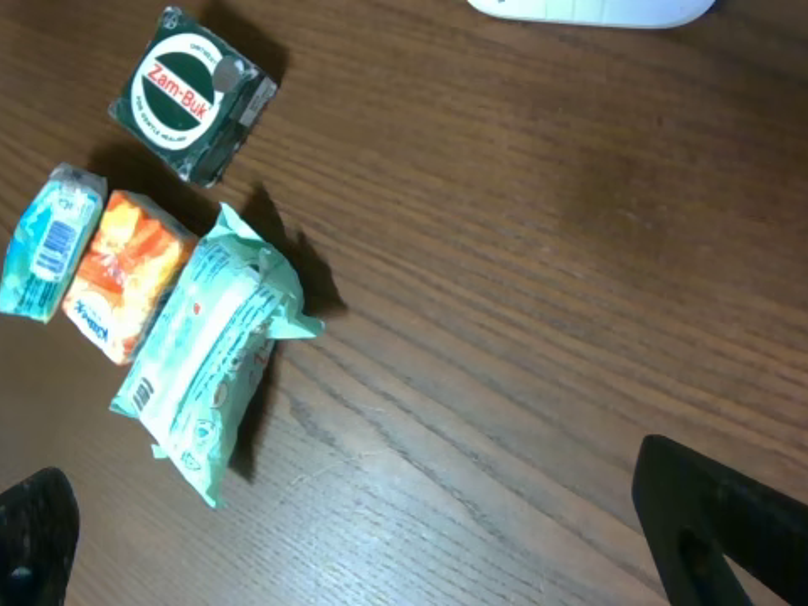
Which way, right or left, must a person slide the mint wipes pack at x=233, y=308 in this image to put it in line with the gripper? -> right
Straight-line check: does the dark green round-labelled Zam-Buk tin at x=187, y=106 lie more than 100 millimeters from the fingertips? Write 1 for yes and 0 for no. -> 1
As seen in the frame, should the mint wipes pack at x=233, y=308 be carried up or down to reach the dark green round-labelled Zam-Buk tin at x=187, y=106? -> up
